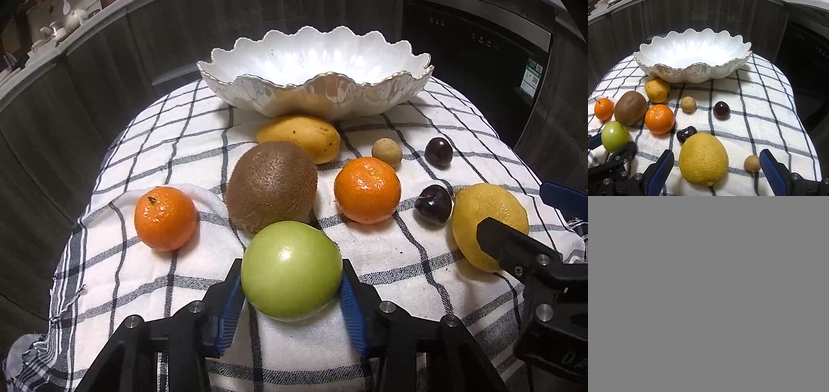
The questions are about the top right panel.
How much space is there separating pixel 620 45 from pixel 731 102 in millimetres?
1166

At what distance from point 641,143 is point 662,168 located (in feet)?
0.351

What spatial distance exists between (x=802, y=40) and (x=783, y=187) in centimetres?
69.4

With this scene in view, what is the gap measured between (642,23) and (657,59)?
0.730 m

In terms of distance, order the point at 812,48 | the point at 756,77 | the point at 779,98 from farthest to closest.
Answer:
the point at 812,48
the point at 756,77
the point at 779,98

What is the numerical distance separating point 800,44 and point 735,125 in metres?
0.627

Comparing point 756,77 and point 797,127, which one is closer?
point 797,127

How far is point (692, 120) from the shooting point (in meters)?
0.201

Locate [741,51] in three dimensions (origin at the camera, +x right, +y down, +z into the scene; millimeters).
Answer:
(84, -126, 306)

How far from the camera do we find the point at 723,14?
682mm

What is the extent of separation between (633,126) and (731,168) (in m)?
0.175

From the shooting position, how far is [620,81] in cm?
28.8

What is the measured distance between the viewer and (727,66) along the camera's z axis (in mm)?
207

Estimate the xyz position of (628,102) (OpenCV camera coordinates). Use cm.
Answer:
(-12.7, 0.3, 16.8)

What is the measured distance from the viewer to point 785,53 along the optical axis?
0.659 m

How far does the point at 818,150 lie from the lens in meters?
0.301

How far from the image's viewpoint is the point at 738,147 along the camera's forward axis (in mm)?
165

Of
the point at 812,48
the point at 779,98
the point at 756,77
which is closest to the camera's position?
the point at 779,98

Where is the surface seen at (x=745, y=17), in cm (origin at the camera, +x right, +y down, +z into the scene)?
(22.6, -54.3, 67.0)

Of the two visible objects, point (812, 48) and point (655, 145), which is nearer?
point (655, 145)

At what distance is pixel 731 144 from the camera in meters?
0.169

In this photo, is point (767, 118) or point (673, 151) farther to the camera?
point (767, 118)

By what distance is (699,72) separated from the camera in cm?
19.7
